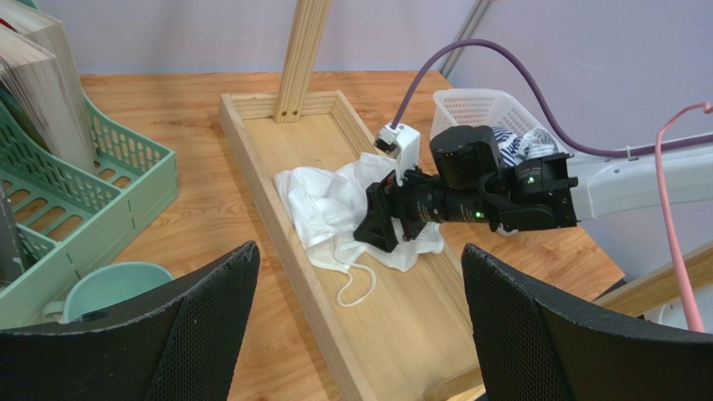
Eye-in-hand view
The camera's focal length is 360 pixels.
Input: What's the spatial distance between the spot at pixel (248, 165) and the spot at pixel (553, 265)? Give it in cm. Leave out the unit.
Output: 59.2
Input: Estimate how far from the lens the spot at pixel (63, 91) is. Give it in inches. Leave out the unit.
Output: 14.2
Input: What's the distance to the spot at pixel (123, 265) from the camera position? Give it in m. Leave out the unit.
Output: 0.376
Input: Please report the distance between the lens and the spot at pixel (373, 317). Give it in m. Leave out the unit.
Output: 0.498
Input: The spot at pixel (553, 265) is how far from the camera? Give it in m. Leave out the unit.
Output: 0.699
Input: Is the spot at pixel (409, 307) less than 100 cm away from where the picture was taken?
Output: yes
